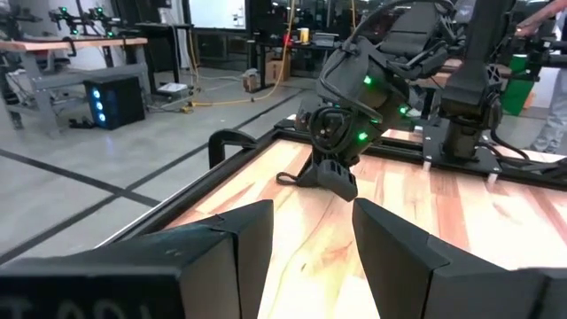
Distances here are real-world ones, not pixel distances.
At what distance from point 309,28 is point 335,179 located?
4583mm

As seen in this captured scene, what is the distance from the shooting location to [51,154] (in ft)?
8.086

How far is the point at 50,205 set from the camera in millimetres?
1808

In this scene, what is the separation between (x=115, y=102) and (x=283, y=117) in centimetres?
185.1

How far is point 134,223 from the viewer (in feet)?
1.128

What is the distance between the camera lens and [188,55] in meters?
4.978

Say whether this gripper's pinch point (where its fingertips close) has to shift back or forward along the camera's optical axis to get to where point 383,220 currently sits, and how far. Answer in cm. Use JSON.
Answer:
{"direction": "back", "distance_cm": 2.6}

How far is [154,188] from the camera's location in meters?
2.024

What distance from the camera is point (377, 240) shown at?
0.082m

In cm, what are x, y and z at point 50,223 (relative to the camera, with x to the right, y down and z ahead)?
(-136.8, 35.7, 164.9)

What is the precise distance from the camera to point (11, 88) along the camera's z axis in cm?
289.5

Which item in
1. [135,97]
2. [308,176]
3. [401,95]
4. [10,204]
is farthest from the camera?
[135,97]

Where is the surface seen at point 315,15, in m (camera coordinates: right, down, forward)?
(0.452, -2.250, 4.377)

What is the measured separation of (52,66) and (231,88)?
2.390 meters

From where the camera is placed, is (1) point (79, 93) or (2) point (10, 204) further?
(1) point (79, 93)

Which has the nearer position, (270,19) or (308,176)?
(308,176)

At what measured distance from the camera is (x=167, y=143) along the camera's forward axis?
2.727m

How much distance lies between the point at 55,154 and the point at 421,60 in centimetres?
304.1

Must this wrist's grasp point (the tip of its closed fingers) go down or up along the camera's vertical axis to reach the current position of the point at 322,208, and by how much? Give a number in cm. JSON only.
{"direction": "down", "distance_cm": 4.8}

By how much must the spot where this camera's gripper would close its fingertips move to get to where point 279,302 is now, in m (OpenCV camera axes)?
(-0.017, 0.115, 0.164)

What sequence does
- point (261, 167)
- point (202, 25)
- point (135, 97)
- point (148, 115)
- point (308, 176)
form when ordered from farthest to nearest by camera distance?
point (202, 25) > point (148, 115) > point (135, 97) > point (261, 167) > point (308, 176)

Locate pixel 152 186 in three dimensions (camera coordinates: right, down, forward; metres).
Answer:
(-0.956, 0.173, 2.047)

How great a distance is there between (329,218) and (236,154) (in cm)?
22.7

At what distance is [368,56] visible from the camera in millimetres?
313

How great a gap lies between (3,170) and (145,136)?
1.076m

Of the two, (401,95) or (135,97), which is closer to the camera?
(401,95)

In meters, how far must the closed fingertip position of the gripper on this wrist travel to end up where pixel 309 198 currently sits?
0.330
